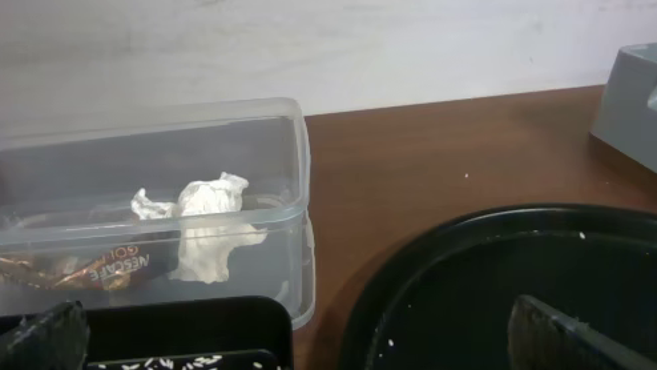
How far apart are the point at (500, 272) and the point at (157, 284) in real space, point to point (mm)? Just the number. 258
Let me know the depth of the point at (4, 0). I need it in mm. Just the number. 492
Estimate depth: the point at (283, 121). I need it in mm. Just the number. 399
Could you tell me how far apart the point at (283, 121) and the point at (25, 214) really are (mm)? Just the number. 292
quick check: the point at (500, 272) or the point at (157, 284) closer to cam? point at (157, 284)
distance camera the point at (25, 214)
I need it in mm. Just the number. 433
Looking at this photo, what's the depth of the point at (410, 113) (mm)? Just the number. 628
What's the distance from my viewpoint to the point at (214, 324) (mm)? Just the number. 279
